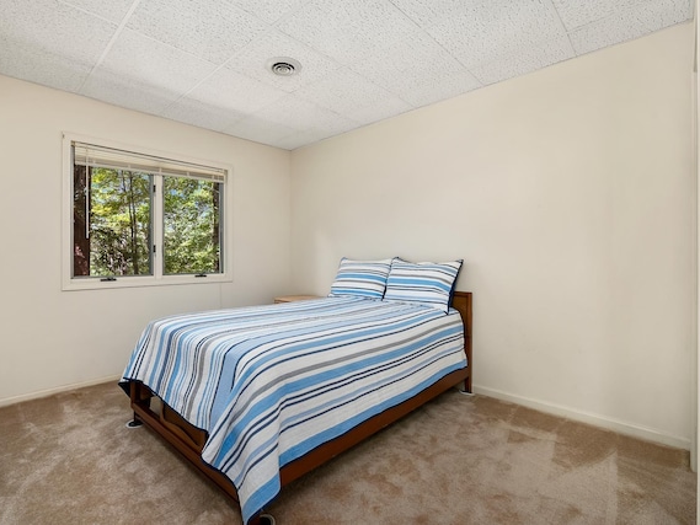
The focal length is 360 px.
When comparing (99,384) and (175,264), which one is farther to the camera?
(175,264)

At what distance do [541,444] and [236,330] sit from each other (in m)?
1.86

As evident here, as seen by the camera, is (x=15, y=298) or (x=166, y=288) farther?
(x=166, y=288)

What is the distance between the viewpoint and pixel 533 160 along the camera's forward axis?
2.60 metres

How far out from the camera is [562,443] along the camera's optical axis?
2.11 metres

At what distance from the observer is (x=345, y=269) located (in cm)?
349

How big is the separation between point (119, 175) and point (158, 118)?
0.64m

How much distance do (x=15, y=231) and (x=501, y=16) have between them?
11.6 feet

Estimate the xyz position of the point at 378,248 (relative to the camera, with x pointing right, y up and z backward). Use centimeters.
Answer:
(28, 13, -354)

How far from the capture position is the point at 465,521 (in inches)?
58.3

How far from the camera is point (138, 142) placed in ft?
10.5

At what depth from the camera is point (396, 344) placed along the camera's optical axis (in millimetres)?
2110

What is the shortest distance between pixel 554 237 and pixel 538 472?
1.48 metres

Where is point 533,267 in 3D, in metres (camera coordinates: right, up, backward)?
(1.31, -0.04, -2.60)

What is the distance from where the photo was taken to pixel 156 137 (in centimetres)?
331

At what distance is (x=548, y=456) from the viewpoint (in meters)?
1.96

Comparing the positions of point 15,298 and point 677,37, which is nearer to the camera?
point 677,37

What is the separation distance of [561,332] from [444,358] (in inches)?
31.6

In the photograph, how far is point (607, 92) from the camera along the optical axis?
91.1 inches

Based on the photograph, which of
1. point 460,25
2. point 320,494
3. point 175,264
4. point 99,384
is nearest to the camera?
point 320,494

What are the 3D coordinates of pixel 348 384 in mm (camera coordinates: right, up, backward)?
(-8, -610, -1789)

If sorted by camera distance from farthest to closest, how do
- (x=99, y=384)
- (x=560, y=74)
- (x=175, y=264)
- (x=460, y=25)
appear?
1. (x=175, y=264)
2. (x=99, y=384)
3. (x=560, y=74)
4. (x=460, y=25)

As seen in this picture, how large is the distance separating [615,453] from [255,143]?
13.4ft
